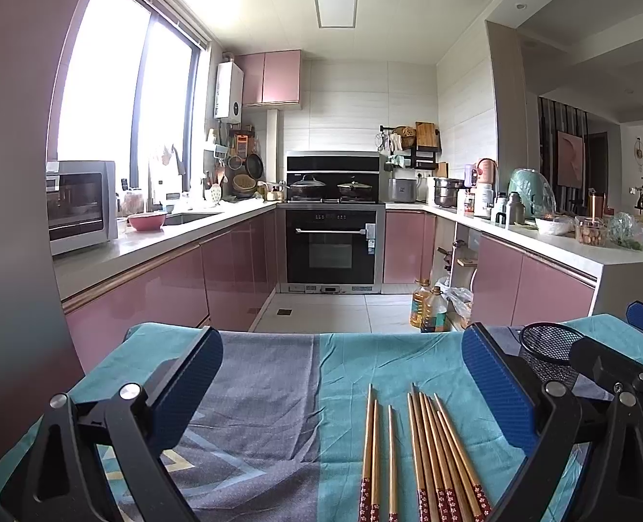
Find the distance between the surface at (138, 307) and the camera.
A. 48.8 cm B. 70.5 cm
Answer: B
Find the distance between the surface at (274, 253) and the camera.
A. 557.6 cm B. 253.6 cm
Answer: B
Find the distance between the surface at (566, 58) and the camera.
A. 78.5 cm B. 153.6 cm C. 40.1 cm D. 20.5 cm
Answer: B
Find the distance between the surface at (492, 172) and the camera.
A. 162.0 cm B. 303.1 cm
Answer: A
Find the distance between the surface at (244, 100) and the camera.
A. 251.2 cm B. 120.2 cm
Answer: A
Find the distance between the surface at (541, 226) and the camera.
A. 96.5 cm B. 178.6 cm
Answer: A
